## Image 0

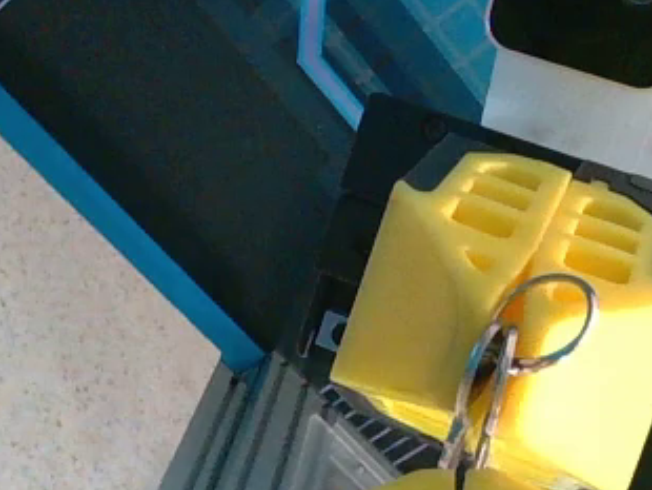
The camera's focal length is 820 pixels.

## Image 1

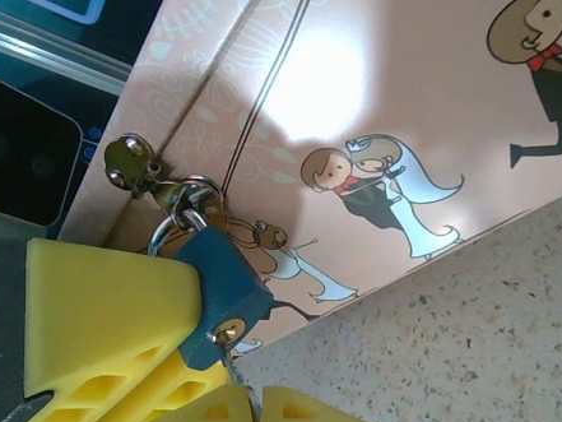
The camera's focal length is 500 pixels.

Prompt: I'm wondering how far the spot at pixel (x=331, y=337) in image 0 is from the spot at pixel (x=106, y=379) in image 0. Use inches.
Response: 17.3

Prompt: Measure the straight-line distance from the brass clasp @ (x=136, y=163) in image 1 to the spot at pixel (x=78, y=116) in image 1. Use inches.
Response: 28.6

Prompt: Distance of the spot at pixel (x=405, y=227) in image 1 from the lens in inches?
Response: 4.5

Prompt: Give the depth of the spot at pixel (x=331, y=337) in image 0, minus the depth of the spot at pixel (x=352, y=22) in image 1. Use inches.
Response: 4.2

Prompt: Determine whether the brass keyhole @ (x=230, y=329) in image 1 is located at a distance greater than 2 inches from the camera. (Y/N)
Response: Y

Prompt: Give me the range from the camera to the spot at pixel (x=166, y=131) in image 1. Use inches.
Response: 4.6

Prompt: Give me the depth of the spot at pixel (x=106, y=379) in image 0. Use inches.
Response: 23.7

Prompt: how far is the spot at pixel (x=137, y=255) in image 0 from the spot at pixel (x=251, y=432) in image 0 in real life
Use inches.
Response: 6.9

